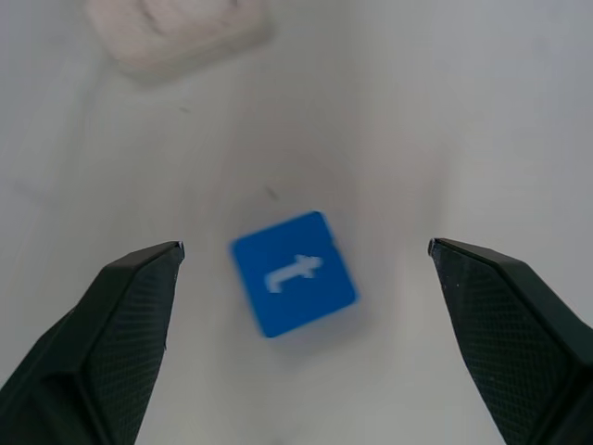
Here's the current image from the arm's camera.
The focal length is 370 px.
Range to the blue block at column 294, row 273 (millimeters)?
About 115 mm
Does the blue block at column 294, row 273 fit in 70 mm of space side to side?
Yes
